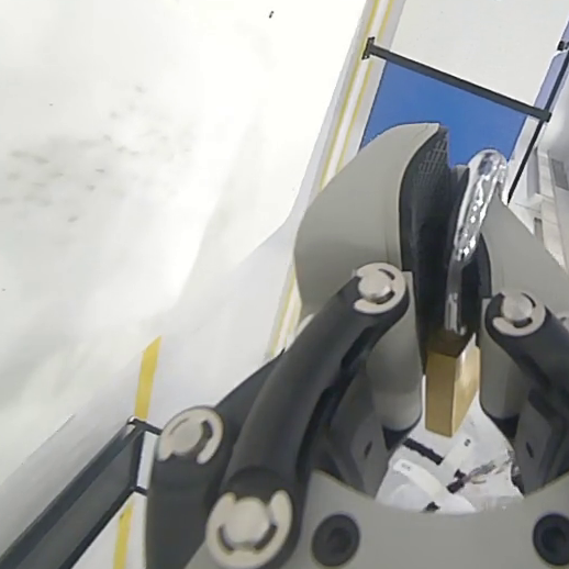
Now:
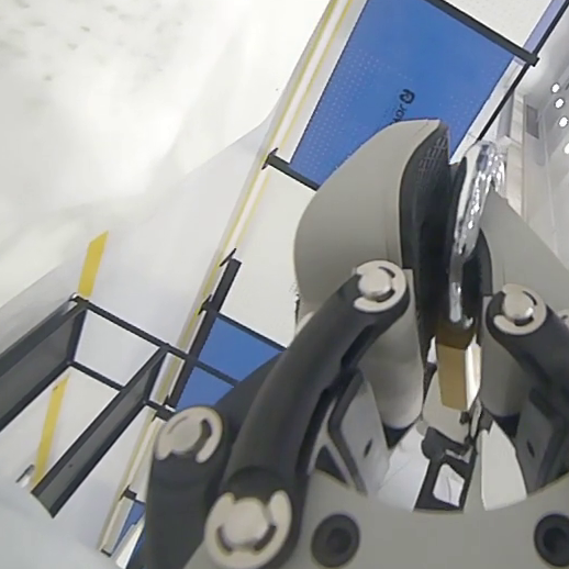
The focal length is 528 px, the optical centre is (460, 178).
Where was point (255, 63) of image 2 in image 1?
[267, 169]
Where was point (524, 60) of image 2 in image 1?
[538, 117]
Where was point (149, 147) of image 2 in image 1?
[175, 264]
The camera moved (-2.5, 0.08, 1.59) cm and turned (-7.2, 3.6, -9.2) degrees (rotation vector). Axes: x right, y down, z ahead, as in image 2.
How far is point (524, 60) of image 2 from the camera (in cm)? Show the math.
Match in image 1: (538, 117)
Lens distortion: small
Corrected for the turn = (538, 117) rotated by (7.2, -3.6, 9.2) degrees = (520, 60)
Parallax in x = 520 - 524 = -4 px, too small to triangulate
Depth ≈ 326.3 cm
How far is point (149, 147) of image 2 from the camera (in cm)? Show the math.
Match in image 1: (175, 264)
Lens distortion: too large to triangulate
Depth ≈ 37.9 cm
